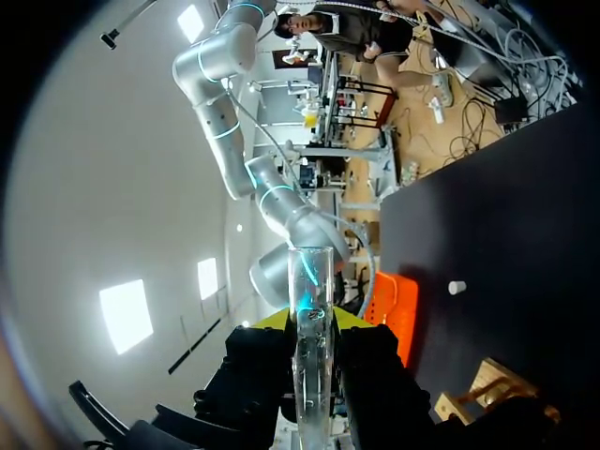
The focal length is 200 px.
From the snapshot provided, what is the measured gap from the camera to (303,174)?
16.883 ft

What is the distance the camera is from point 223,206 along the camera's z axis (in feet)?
12.19

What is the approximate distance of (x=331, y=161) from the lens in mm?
4373

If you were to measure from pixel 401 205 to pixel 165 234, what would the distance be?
2392 millimetres

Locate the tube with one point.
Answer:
(310,281)

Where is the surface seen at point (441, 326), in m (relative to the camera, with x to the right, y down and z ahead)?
(0.254, 0.178, 0.296)

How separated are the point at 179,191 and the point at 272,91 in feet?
16.23

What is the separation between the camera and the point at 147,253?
155.7 centimetres

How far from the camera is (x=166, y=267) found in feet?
6.17

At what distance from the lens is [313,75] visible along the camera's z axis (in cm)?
261.9

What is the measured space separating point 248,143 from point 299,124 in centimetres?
161.5

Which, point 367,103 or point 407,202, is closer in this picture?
point 407,202

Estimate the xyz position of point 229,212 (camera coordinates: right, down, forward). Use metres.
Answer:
(-1.642, -0.459, 3.793)

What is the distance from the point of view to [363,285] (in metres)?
3.15

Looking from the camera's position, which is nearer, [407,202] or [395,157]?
[407,202]

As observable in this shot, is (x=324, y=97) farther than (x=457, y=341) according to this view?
Yes

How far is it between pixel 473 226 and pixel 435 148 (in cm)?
140.9

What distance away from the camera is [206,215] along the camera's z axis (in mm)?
2989
